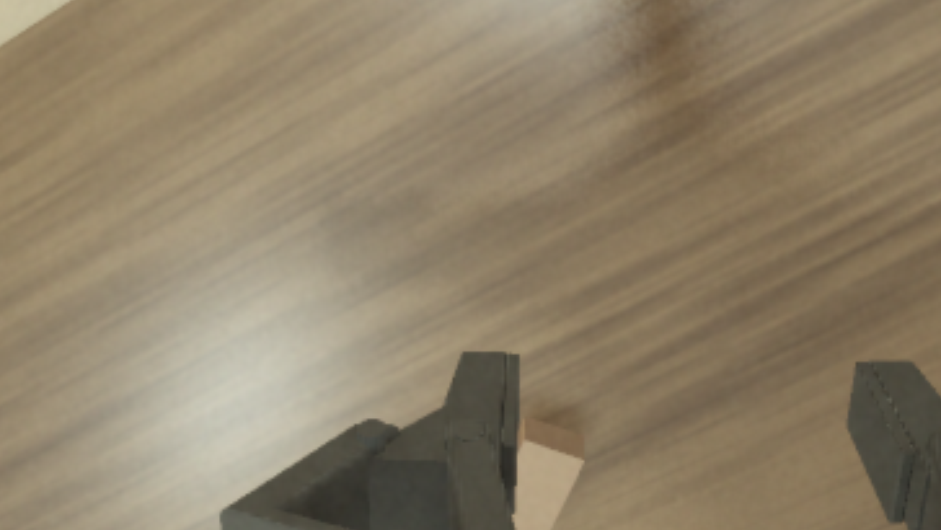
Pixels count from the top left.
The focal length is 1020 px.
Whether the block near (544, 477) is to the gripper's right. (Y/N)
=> N
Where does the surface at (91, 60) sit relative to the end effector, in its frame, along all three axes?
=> 13.2 centimeters to the left, 4.2 centimeters up and 6.8 centimeters forward in the hand's frame.
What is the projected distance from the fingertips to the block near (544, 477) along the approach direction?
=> Looks like 5.7 centimeters.
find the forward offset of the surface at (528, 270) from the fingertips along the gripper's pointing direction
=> Close to 6.7 centimeters.
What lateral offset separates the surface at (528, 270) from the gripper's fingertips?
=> Close to 3.0 centimeters to the left.
